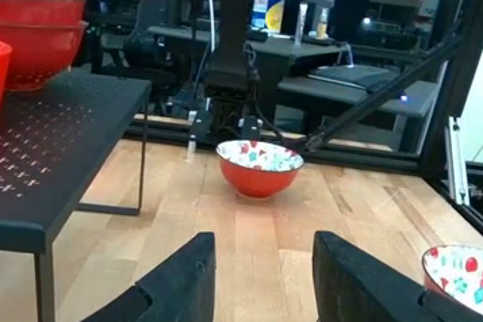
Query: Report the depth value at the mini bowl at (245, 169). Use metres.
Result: roughly 0.553 metres
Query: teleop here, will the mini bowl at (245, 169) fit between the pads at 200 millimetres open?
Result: yes
